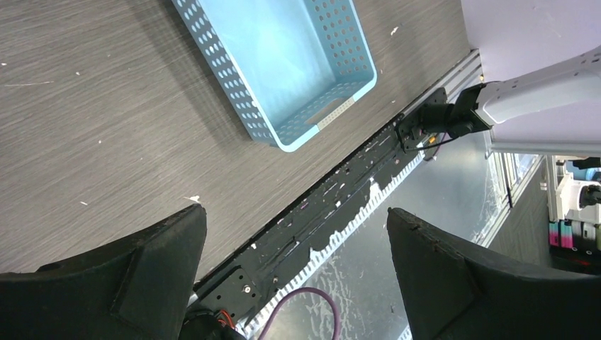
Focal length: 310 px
what sideways move puts the gripper in line with the blue basket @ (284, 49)?
A) 0.021 meters left
B) 0.021 meters right
A) 0.021 meters left
How far ahead of your fingertips is the blue basket, counting only the way the gripper faces?
A) 0.354 meters
B) 0.709 meters
A) 0.354 meters
